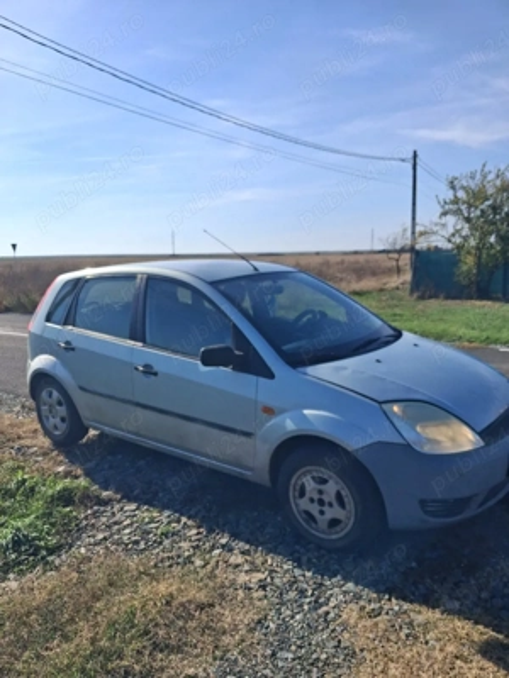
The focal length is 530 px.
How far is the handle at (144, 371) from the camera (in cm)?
336.4
